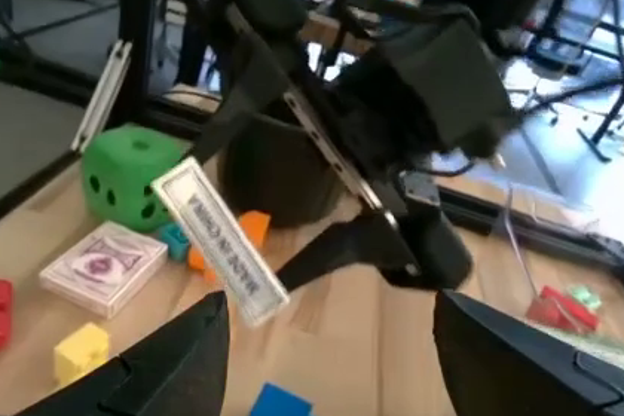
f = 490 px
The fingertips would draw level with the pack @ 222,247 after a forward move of 7.0cm.
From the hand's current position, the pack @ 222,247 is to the left.
